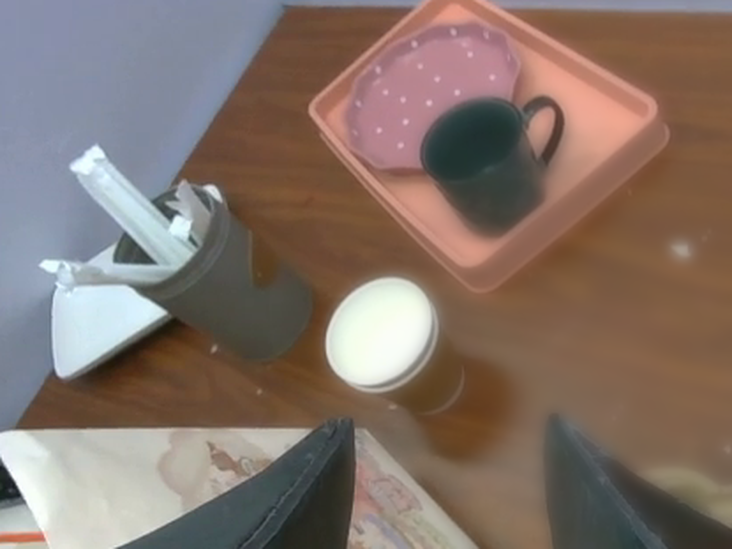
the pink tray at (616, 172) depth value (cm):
60
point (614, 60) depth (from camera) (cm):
69
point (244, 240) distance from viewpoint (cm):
63
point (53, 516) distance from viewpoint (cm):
31
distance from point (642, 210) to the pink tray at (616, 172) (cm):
4
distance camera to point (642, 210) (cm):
59
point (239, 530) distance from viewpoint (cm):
8
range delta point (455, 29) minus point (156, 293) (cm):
17
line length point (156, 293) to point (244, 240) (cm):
9
